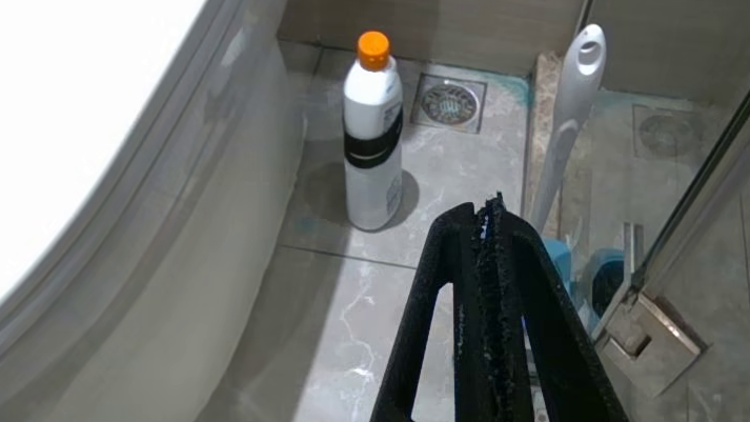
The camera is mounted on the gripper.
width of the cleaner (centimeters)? 6.2
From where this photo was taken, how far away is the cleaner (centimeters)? 70.3
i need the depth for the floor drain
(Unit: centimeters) 96.2
